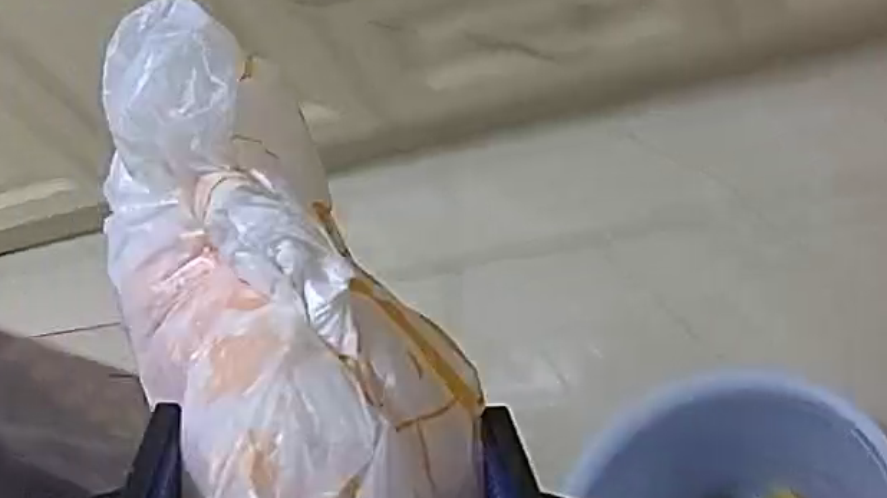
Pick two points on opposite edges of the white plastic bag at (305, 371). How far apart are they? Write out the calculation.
True size ≈ 3.5 cm
Edge pixels: (179, 403), (445, 336)
Apparent size = √((445 − 179)² + (403 − 336)²) = 274 px
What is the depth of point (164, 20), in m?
0.145
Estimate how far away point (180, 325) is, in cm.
11.7
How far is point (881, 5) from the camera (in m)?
0.796
